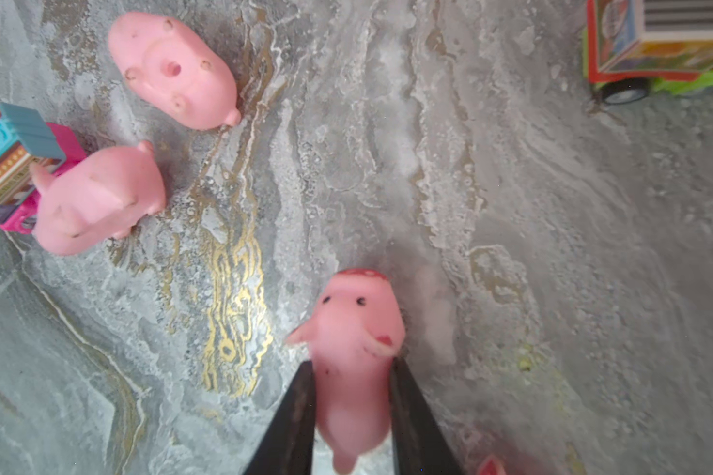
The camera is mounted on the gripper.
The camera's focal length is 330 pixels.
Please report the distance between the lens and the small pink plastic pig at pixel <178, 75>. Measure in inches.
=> Approximately 4.7 in
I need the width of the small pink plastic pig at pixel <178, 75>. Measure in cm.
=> Approximately 2.9 cm
